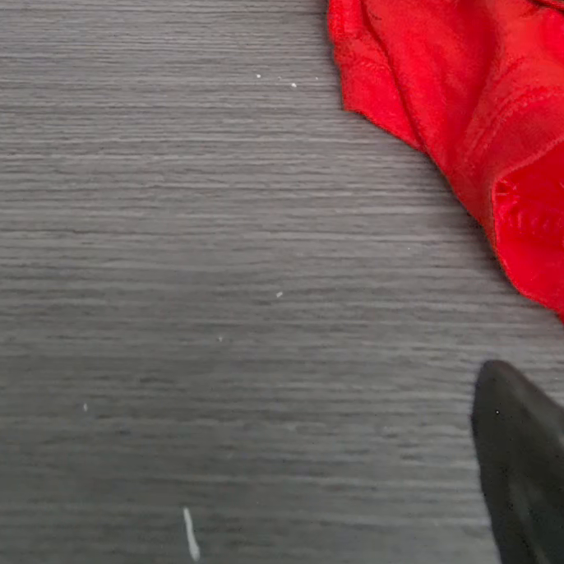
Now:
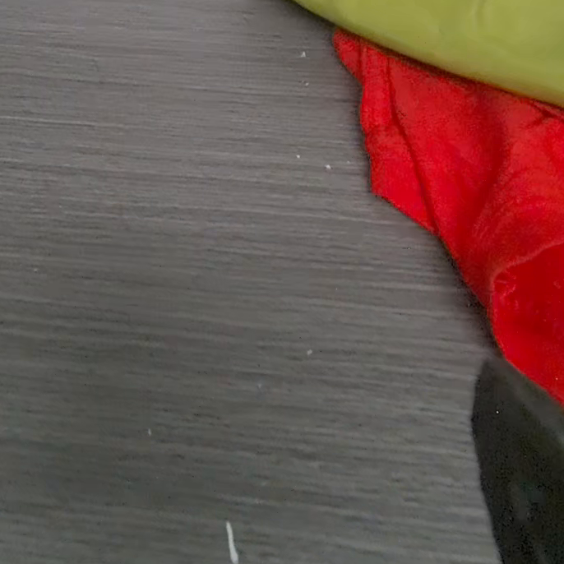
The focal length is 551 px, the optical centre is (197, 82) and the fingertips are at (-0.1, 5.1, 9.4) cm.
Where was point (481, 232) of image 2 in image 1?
[475, 137]
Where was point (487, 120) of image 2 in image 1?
[473, 16]
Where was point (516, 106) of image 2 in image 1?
out of view
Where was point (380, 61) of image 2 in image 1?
out of view
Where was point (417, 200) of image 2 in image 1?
[397, 111]
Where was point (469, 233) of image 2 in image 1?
[461, 141]
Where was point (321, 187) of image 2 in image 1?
[287, 108]
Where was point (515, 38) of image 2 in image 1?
out of view
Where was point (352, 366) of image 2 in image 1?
[330, 306]
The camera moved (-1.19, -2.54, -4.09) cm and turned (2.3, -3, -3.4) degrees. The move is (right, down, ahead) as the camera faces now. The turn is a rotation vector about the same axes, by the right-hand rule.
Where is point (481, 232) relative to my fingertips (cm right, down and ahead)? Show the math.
Same point in image 1: (475, 137)
Lens distortion: small, but non-square pixels can throw off triangulation
Depth ≈ 21.7 cm
Right of the camera ≈ 11.1 cm
Down from the camera ≈ 5.5 cm
Offset = (right, down, depth) - fingertips = (11.1, 5.5, 21.7) - (-0.1, 5.1, 9.4) = (11.2, 0.4, 12.3) cm
Would closing now pinch that exact spot? no
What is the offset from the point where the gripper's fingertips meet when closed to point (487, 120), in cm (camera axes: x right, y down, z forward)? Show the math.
Same point in image 1: (473, 16)
Lens distortion: small, but non-square pixels can throw off triangulation
Depth ≈ 25.1 cm
Right of the camera = (x - centre x) · depth / focal length = (487 - 197) · 25.1 / 551 = 13.2 cm
Down from the camera = (y - centre y) · depth / focal length = (120 - 82) · 25.1 / 551 = 1.7 cm
Offset = (right, down, depth) - fingertips = (13.2, 1.7, 25.1) - (-0.1, 5.1, 9.4) = (13.3, -3.4, 15.7) cm
Would closing now pinch that exact spot? no
